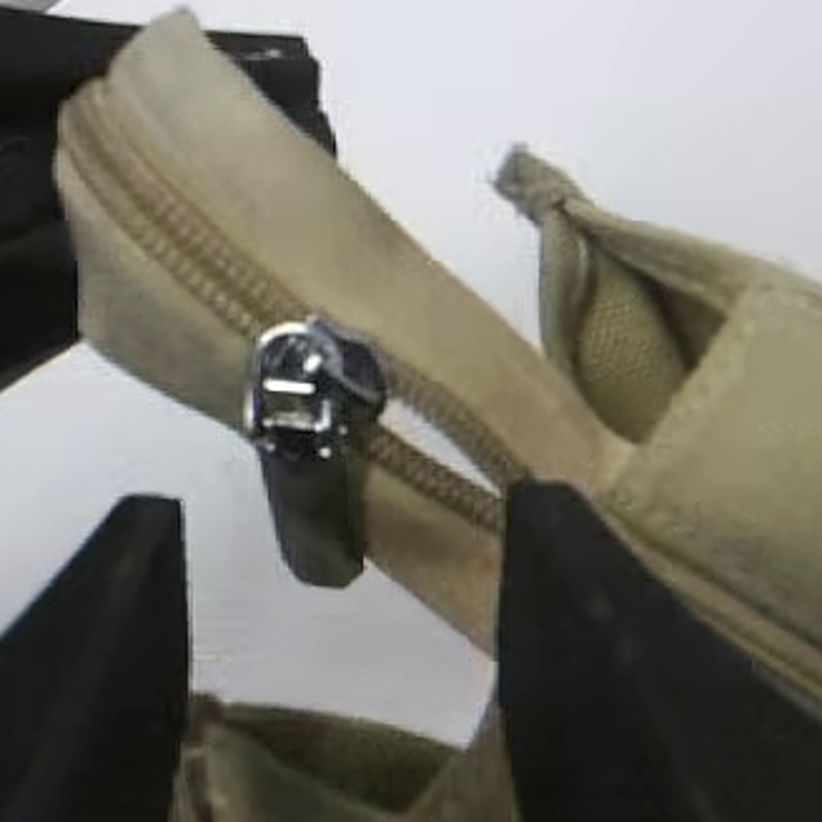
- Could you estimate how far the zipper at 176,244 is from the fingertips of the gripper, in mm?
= 40
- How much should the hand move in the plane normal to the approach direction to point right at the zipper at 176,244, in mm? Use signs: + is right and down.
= -17, -29
